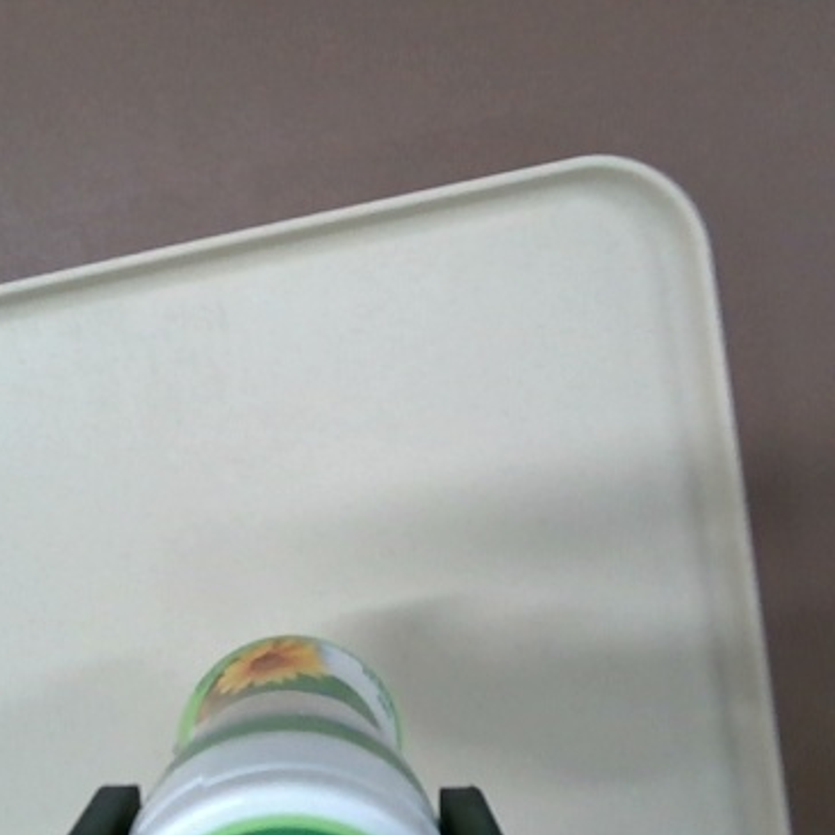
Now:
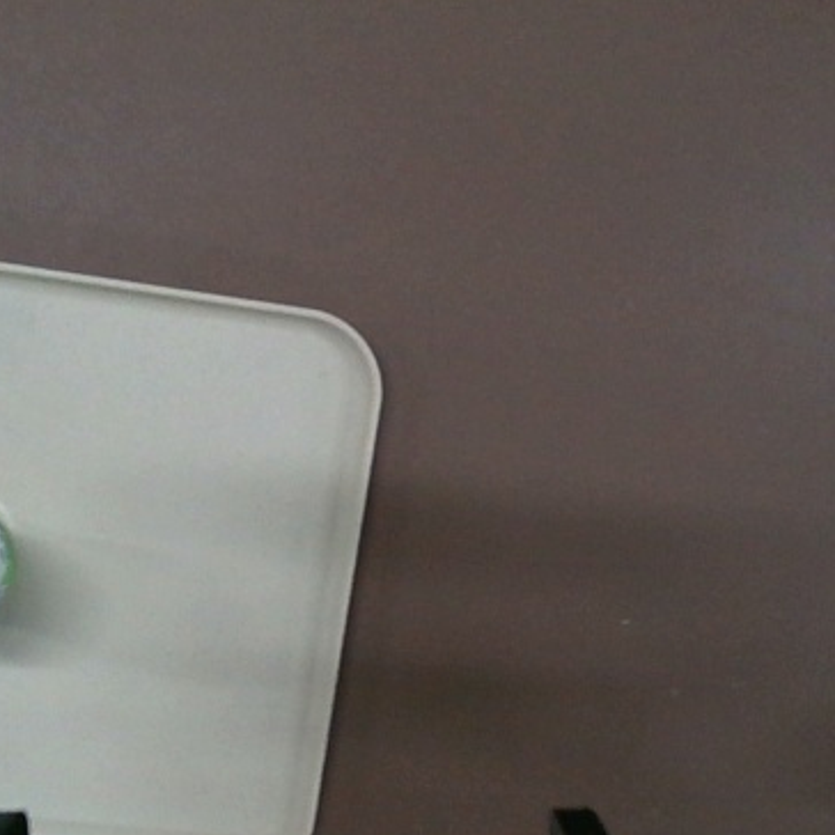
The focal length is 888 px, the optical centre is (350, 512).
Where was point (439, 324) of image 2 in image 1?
[748, 118]
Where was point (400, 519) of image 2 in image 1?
[779, 403]
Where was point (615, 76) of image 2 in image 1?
out of view
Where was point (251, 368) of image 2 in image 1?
[515, 269]
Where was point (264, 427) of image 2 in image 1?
[558, 341]
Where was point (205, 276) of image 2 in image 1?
[418, 173]
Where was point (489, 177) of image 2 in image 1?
out of view
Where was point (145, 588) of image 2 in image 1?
[469, 606]
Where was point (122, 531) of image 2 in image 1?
[417, 540]
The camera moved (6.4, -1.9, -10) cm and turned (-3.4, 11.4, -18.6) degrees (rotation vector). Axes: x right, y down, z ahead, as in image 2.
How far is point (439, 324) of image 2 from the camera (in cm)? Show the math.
Match in image 1: (748, 118)
Lens distortion: small
Corrected for the turn = (748, 118) rotated by (3.4, -11.4, 18.6) degrees = (664, 201)
Disparity in x = 664 - 439 = 225 px
Pixels from centre = 664 - 350 = 314 px
Depth = (focal length * move right - pixels from centre * move ahead) / disparity = (888 * 6.4 - 314 * (-10)) / 225 = (5683.2 - (-3140)) / 225 = 8823.2 / 225 = 39.2 cm
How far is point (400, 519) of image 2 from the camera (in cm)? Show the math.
Match in image 1: (779, 403)
Lens distortion: small
Corrected for the turn = (779, 403) rotated by (3.4, -11.4, 18.6) degrees = (601, 466)
Disparity in x = 601 - 400 = 201 px
Pixels from centre = 601 - 350 = 251 px
Depth = (focal length * move right - pixels from centre * move ahead) / disparity = (888 * 6.4 - 251 * (-10)) / 201 = (5683.2 - (-2510)) / 201 = 8193.2 / 201 = 40.8 cm
